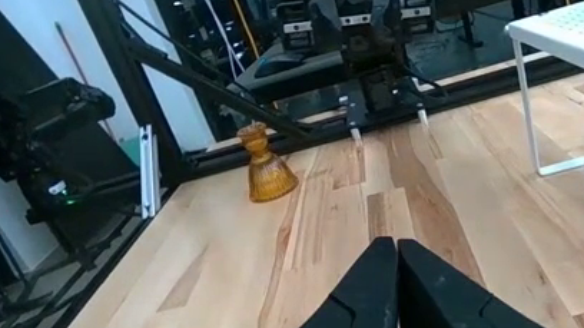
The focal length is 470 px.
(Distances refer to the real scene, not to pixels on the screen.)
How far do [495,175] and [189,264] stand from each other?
1.167 feet

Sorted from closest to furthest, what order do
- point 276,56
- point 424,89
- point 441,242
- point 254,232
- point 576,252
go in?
point 576,252, point 441,242, point 254,232, point 424,89, point 276,56

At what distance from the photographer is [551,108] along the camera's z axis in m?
0.59

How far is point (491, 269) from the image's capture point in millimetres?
348

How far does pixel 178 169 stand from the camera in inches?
31.75

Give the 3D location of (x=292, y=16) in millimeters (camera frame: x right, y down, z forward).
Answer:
(3, -172, 551)

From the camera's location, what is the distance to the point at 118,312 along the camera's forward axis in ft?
1.62

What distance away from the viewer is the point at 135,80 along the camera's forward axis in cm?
75.2

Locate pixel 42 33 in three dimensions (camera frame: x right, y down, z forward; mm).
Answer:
(-1646, -866, 3343)

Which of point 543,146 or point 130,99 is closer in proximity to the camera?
point 543,146

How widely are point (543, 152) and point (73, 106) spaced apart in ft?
2.79

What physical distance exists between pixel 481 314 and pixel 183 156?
78.1cm

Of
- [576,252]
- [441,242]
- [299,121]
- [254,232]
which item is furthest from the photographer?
[299,121]

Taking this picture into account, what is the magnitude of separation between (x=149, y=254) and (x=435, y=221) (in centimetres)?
36.0

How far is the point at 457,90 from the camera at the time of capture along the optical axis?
29.05 inches

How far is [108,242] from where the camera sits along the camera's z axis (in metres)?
0.69

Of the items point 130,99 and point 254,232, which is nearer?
point 254,232

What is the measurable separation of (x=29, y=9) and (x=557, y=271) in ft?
12.07

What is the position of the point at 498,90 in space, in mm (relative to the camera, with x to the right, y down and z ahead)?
(325, -115, 693)

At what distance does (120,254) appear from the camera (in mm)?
628

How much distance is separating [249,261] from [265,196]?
0.14 metres

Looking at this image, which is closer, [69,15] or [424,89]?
[424,89]

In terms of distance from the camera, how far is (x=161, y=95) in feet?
2.64
